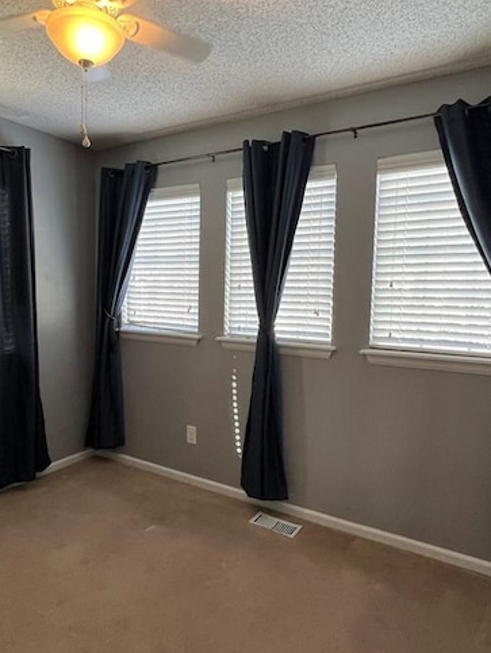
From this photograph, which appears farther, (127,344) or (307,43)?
(127,344)

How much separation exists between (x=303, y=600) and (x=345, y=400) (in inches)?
42.4

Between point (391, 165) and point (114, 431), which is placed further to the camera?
point (114, 431)

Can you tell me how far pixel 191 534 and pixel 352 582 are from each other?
90cm

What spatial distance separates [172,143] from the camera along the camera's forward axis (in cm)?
326

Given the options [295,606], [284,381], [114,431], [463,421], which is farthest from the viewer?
[114,431]

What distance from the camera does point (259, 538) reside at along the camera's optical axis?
8.61 ft

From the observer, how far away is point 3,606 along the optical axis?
1.93 meters

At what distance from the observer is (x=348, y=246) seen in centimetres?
270

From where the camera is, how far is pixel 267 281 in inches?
111

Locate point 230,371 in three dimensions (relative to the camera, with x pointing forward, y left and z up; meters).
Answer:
(3.12, 0.12, -0.31)

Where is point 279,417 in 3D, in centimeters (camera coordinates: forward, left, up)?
(289, -19, -57)

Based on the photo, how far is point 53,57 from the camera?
7.05 feet

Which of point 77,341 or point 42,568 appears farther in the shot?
point 77,341

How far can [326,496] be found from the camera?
2827 mm

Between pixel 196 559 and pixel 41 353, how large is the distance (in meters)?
1.84

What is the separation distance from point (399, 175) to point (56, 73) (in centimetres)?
189

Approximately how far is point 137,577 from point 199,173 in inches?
97.6

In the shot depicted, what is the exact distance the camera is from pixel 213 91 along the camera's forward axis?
2.59 meters

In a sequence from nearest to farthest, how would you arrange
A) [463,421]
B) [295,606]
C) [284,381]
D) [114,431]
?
1. [295,606]
2. [463,421]
3. [284,381]
4. [114,431]

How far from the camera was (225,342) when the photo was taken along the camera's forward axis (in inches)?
122

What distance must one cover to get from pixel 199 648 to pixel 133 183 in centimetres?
281

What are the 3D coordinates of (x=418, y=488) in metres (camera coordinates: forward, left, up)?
(2.58, -0.91, -0.88)
